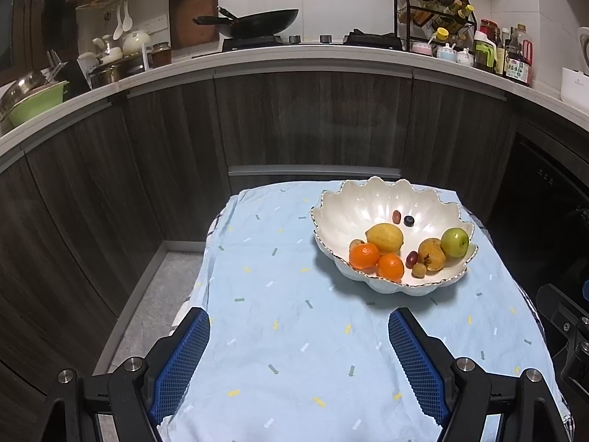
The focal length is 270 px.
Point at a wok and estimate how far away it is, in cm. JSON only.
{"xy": [262, 24], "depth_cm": 70.0}
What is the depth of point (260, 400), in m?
0.26
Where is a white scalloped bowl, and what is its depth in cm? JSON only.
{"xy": [346, 213], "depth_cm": 49.4}
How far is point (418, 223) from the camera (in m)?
0.48
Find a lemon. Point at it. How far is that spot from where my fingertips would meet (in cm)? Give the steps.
Where the fingertips would meet: at (298, 309), depth: about 13.1 cm
Lemon: at (384, 235), depth: about 40.0 cm
Forward = object depth - fingertip depth = 40.0 - 13.1 = 26.9 cm
Right of the fingertips: about 13.4 cm
Down from the fingertips: about -4.2 cm
Distance = sqrt(forward^2 + right^2 + down^2) = sqrt(26.9^2 + 13.4^2 + (-4.2)^2) = 30.3 cm
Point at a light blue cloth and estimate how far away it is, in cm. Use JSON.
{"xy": [300, 403], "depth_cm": 25.6}
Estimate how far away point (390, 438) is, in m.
0.21
